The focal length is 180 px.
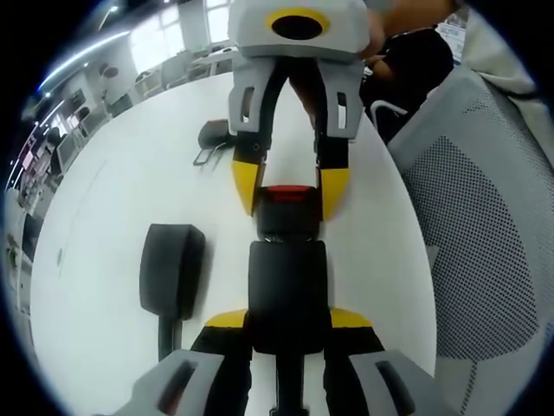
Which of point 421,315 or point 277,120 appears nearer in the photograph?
point 421,315

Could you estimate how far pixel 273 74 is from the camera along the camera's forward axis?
104 millimetres

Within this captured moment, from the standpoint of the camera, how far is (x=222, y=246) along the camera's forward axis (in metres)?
0.152

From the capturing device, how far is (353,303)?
0.126m

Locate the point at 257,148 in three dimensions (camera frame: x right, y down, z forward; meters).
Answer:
(-0.021, -0.055, 0.132)

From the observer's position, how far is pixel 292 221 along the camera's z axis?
0.138 meters

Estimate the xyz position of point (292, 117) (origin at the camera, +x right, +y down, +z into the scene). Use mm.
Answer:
(11, -161, 256)

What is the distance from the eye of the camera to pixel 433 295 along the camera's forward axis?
0.121 m

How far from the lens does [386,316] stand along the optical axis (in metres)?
0.118

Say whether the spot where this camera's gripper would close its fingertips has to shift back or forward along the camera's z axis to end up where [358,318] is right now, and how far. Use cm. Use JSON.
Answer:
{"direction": "back", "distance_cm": 3.0}

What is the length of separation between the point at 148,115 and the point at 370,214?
0.564 m

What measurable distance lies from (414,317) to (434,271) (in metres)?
0.074

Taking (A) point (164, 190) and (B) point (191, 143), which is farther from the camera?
(B) point (191, 143)

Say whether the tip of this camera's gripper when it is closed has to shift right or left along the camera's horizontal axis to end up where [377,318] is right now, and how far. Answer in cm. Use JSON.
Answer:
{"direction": "right", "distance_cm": 7.0}

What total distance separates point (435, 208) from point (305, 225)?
0.167 m

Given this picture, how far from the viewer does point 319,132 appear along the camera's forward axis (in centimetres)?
12.3

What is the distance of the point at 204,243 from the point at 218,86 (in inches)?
18.35

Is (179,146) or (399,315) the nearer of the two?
(399,315)

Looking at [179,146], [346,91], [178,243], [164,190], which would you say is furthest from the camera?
[179,146]

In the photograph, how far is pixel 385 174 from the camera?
0.193m

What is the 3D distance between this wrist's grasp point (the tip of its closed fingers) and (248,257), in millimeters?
54

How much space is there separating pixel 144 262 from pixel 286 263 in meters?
0.116

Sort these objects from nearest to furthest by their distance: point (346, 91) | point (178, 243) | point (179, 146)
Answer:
point (346, 91) → point (178, 243) → point (179, 146)

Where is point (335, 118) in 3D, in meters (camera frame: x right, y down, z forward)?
(0.036, -0.073, 0.114)

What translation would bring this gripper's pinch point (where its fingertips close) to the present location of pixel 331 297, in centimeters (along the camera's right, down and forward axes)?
(3.2, 0.0, 1.4)

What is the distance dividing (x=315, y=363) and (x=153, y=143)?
384 millimetres

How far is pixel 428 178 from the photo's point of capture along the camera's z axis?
0.176m
